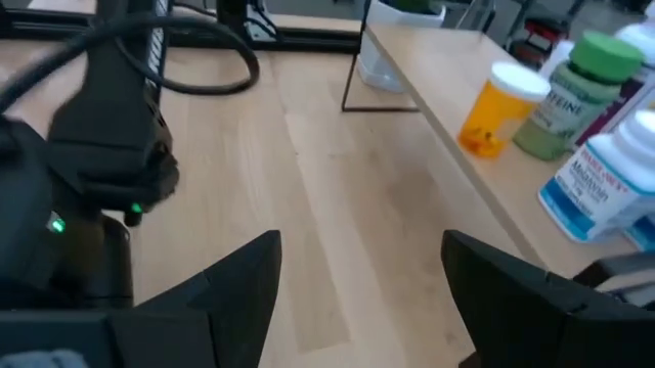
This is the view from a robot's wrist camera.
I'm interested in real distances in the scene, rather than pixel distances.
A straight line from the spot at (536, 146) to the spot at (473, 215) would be 6.7 inches long.
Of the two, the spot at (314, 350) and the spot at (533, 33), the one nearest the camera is the spot at (314, 350).
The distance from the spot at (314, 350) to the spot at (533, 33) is 154.0 inches.
